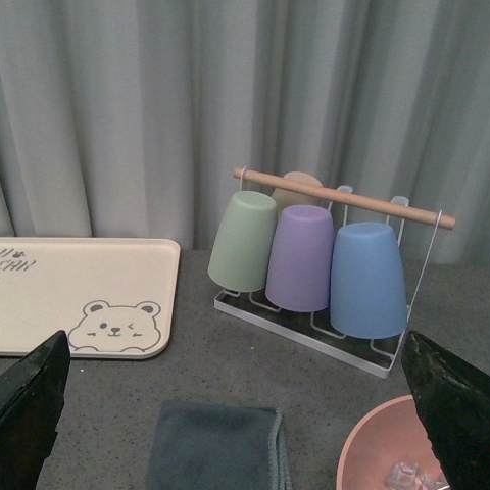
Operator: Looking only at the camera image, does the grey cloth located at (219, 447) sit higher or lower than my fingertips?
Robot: Lower.
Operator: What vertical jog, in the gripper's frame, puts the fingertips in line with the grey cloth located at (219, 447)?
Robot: Down 26.7 cm.
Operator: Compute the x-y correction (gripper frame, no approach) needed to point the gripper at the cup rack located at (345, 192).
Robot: Right 15.9 cm, down 10.1 cm.
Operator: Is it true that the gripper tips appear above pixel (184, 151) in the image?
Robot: No.
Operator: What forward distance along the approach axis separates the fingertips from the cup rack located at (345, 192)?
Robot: 34.9 cm.
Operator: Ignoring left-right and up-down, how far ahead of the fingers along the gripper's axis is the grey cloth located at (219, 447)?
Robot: 15.0 cm.
